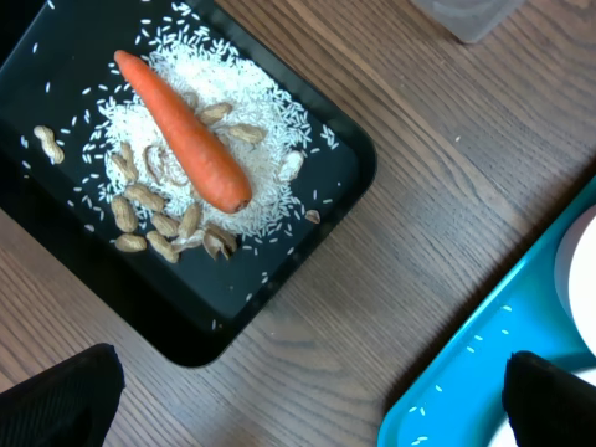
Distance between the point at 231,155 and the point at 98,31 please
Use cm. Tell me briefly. Straight line: 13.8cm.
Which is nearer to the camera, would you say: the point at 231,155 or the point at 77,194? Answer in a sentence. I'd say the point at 231,155.
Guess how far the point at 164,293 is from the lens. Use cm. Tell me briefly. Looks like 29.5cm.
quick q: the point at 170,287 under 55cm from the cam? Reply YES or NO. YES.
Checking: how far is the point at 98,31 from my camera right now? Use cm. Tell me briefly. Looks like 28.8cm.
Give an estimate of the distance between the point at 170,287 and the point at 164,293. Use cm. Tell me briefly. Straight line: 0.7cm.
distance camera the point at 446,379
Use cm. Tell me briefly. 27.0cm, roughly.
